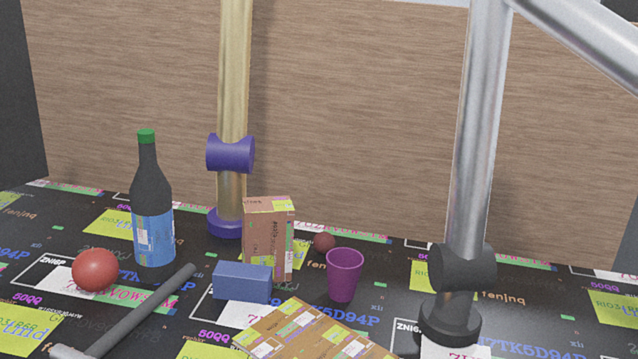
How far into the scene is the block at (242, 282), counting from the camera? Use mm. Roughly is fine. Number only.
1021
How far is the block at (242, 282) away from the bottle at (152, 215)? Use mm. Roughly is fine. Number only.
205
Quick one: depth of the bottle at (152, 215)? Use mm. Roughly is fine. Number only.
1008
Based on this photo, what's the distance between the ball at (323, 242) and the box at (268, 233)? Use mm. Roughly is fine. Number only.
169
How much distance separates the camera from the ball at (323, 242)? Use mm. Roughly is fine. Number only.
1178
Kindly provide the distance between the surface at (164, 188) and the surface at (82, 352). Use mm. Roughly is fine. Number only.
306
